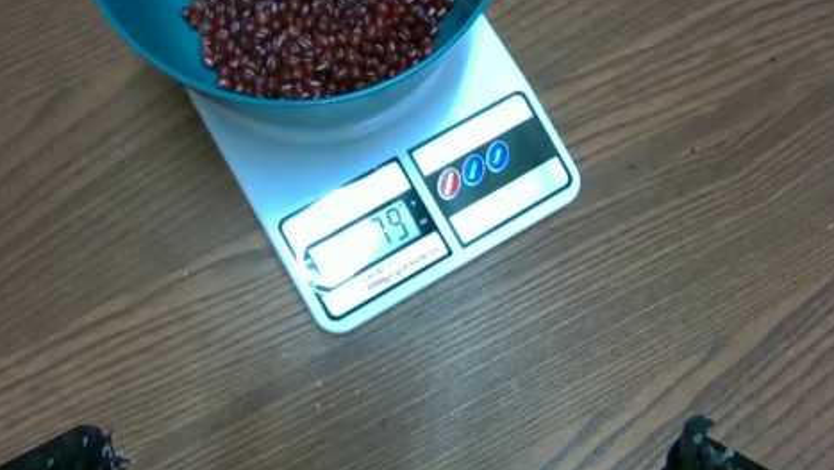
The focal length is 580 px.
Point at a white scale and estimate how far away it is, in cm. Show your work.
Location: (383, 211)
Edges: (259, 217), (520, 73)
Span in pixels = √((520 − 259)² + (217 − 73)²) = 298 px
True span ≈ 15.1 cm
Depth = focal length × true span / span in pixels = 580 × 15.1 / 298 = 29.4 cm
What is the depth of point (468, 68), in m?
0.297
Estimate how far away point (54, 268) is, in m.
0.295
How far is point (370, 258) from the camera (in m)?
0.285
